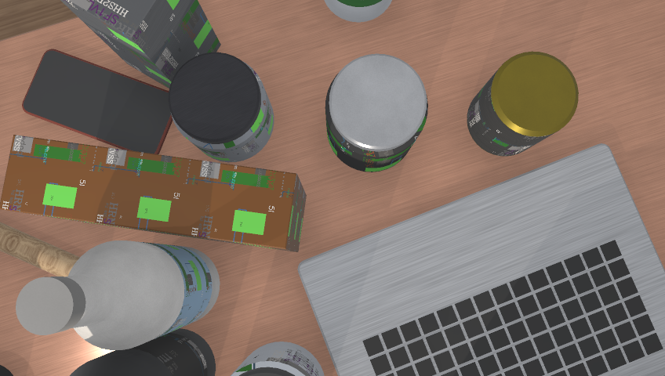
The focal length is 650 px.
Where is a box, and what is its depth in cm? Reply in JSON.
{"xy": [154, 193], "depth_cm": 48.2}
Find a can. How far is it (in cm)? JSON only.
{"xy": [522, 103], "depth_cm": 54.3}
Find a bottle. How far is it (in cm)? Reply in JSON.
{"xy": [122, 294], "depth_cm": 40.6}
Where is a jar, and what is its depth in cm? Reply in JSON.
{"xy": [375, 112], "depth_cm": 53.3}
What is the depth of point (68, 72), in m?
0.652
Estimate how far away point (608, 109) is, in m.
0.654
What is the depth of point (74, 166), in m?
0.485
